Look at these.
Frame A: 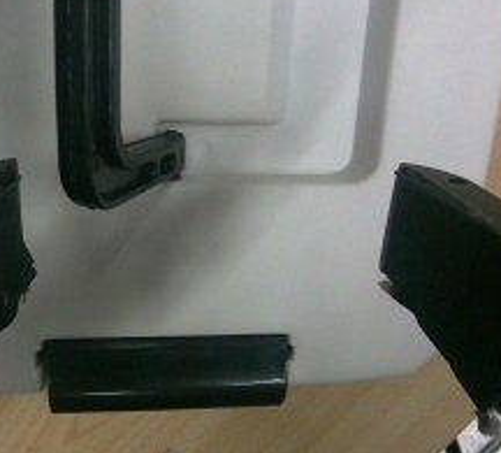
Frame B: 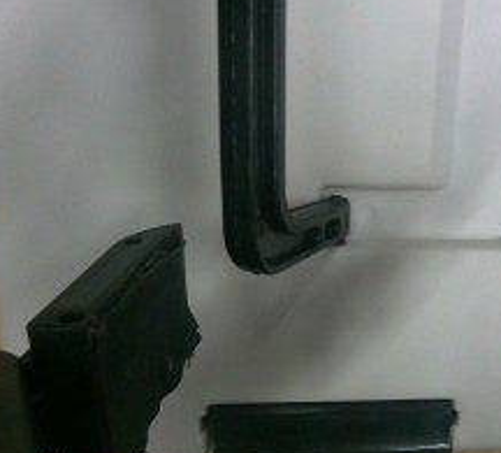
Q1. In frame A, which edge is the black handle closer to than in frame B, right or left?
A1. left

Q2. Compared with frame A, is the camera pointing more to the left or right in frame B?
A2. left

